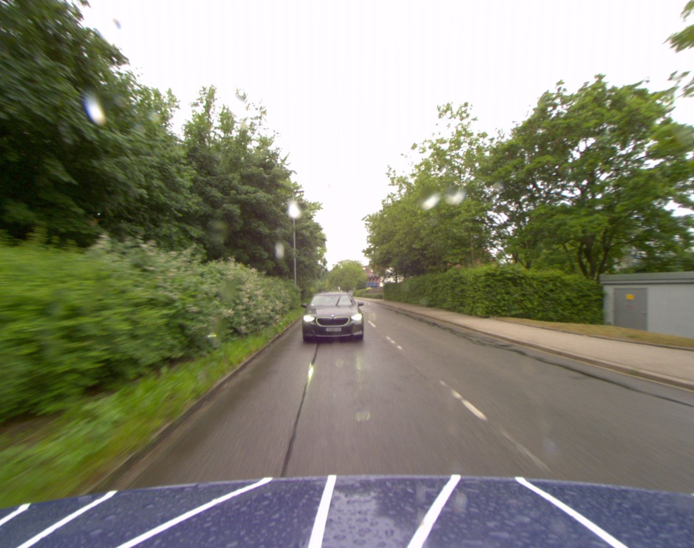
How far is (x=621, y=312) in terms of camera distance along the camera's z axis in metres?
18.0

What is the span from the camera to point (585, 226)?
1836 centimetres

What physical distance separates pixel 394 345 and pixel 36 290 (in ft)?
28.1

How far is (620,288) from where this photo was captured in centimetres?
1802

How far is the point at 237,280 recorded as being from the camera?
9.85 meters

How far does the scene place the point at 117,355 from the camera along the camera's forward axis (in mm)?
4468

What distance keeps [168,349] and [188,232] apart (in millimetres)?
11071

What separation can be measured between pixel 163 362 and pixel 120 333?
124cm

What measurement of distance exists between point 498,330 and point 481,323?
2.93 metres

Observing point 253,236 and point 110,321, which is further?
point 253,236

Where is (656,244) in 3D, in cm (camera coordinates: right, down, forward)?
(1781, -163, 2206)

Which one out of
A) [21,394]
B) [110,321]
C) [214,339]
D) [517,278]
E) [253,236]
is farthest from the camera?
[253,236]

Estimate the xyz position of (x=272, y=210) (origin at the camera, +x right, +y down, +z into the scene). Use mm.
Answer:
(-4073, -3364, 19713)

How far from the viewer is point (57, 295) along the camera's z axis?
4280 millimetres

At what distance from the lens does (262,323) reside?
489 inches

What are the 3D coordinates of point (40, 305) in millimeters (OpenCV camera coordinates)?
(-3296, 338, 3783)

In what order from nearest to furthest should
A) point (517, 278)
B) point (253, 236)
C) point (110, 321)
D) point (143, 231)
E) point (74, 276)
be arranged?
point (110, 321) < point (74, 276) < point (143, 231) < point (517, 278) < point (253, 236)

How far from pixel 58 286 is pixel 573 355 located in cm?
1012

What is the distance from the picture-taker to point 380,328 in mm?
15467

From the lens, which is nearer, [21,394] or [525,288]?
[21,394]

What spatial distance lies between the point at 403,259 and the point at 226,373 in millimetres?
34270

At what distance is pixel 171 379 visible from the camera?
560cm

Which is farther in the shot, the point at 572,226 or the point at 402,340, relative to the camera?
the point at 572,226
